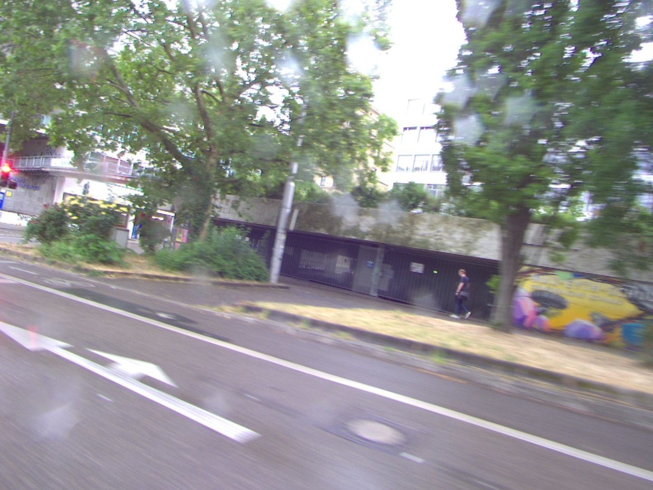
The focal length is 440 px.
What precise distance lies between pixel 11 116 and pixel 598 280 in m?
23.2

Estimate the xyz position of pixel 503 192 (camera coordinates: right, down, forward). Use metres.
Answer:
(4.07, -1.16, 10.30)

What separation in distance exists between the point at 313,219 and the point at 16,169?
3306cm

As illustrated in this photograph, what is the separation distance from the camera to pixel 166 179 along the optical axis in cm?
2317

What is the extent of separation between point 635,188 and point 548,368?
3048 millimetres

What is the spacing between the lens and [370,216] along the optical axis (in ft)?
69.8

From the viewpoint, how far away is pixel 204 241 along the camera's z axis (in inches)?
746

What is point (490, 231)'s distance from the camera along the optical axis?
17796 millimetres

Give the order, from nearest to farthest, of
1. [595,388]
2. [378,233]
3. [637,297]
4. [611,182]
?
[595,388]
[611,182]
[637,297]
[378,233]

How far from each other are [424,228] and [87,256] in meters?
13.3

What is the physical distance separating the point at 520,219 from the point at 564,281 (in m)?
6.31

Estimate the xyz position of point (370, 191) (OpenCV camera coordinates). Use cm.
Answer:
(219, -257, 2206)

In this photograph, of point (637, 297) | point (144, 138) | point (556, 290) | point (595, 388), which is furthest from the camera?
point (144, 138)

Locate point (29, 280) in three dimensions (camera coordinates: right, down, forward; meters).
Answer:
(-6.86, 0.78, 9.79)

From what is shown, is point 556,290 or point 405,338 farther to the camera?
point 556,290

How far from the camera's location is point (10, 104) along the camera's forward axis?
1446cm

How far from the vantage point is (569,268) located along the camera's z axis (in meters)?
15.8

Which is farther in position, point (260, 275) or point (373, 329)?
point (260, 275)

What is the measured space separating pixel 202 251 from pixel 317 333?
8.81 metres

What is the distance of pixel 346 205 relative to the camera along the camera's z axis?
22.7 meters

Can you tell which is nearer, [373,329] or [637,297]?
[373,329]

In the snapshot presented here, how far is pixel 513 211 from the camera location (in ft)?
32.7

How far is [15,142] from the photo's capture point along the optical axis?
18276 mm
